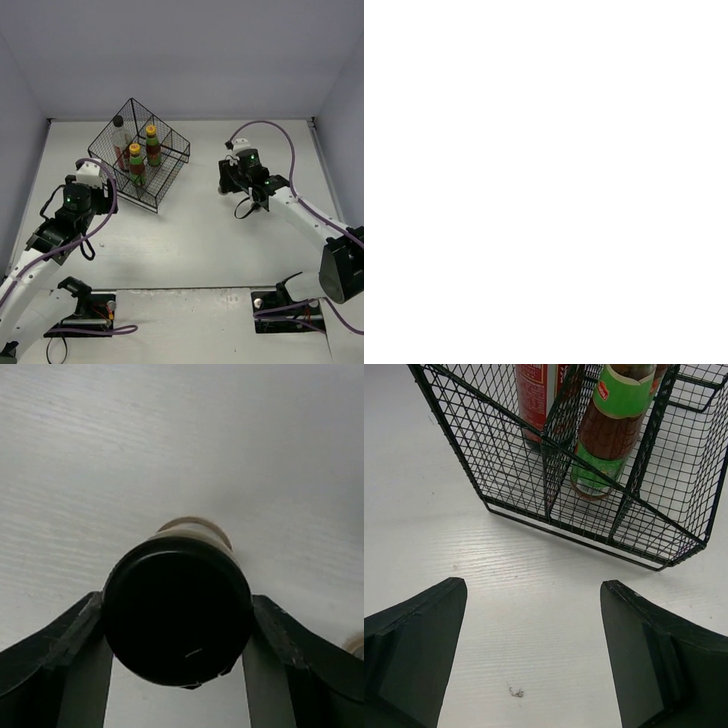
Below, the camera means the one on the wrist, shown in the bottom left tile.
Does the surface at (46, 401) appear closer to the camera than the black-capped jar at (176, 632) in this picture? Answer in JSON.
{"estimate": false}

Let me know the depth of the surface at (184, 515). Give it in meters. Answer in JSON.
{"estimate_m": 0.262}

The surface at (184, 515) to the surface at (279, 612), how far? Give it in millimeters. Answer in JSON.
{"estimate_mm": 147}

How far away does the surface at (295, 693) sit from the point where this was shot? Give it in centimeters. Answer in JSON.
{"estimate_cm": 7.9}

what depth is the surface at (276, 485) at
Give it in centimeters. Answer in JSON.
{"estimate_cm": 25.9}

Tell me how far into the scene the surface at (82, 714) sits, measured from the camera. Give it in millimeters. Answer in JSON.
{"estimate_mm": 104}

